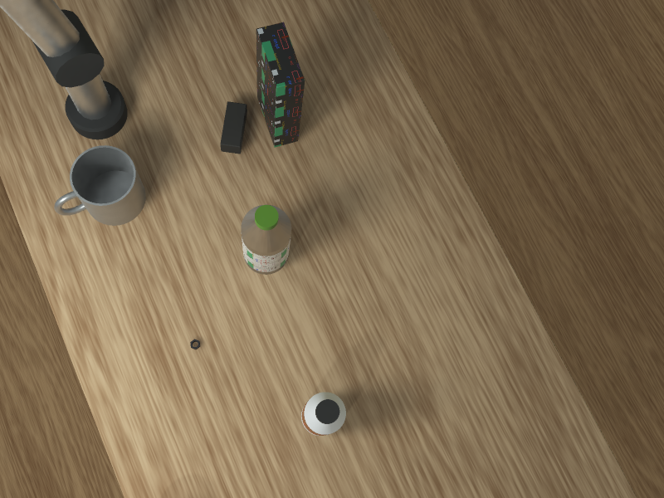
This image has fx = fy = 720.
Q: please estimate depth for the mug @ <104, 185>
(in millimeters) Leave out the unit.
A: 1077
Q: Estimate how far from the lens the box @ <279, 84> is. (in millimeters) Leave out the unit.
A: 939
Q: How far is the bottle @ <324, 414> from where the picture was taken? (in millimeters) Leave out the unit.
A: 901
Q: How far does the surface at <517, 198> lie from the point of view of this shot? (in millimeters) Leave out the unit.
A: 2131
